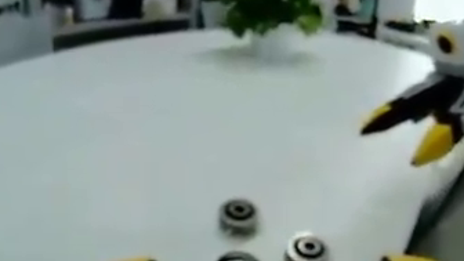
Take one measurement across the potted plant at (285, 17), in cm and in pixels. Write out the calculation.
Real span ≈ 30.7 cm
Edges: (228, 8), (321, 24)
Span in pixels = √((321 - 228)² + (24 - 8)²) = 94 px
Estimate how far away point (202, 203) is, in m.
0.32
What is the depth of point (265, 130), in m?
0.50
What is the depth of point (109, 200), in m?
0.30
